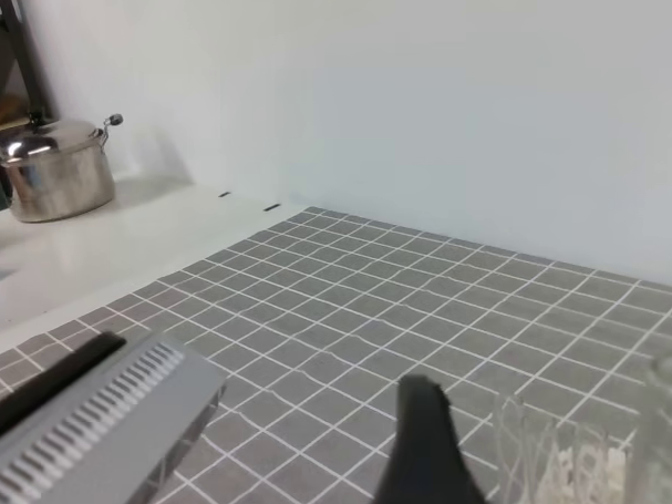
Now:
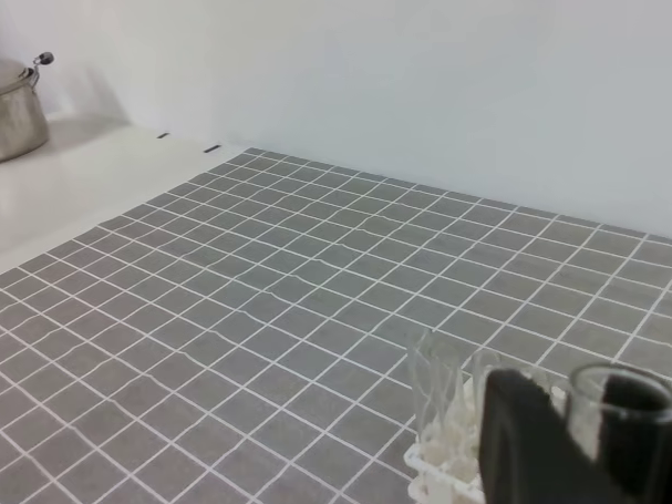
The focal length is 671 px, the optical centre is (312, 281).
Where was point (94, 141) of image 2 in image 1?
[157, 199]
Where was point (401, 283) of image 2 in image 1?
[470, 346]
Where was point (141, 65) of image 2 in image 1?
[206, 127]
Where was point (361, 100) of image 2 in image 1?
[426, 159]
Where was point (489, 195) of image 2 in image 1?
[563, 258]
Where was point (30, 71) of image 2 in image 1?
[100, 131]
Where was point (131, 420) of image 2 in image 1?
[182, 482]
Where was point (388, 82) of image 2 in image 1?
[454, 141]
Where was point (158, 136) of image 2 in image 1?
[220, 195]
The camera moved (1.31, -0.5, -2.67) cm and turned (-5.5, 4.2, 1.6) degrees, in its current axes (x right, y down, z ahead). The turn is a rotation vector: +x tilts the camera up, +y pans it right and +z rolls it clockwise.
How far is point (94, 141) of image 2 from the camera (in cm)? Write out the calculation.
Match in image 1: (157, 199)
Lens distortion: small
Without the rotation = (157, 199) rotated by (5.5, -4.2, -1.6) degrees = (98, 136)
Parallax in y = 136 − 141 = -5 px, too small to triangulate
Estimated depth ≈ 121.5 cm
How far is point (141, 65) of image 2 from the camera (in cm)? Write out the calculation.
Match in image 1: (206, 127)
Lens distortion: small
Without the rotation = (206, 127) rotated by (5.5, -4.2, -1.6) degrees = (146, 58)
Parallax in y = 58 − 65 = -7 px, too small to triangulate
Estimated depth ≈ 115.8 cm
